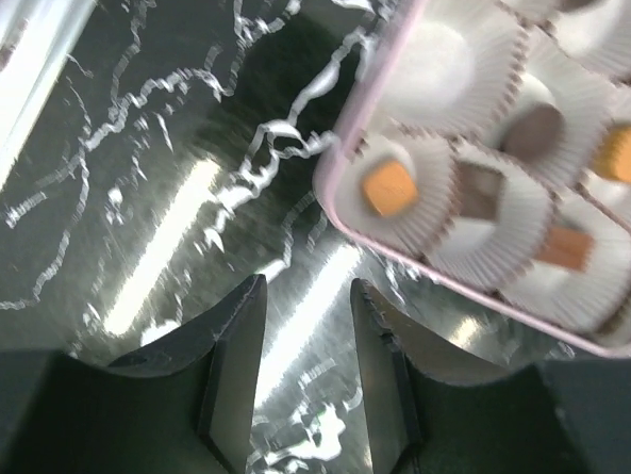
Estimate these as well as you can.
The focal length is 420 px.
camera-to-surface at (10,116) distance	21 cm
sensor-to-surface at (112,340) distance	24 cm
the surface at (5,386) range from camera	3 cm
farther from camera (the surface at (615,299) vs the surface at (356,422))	the surface at (356,422)
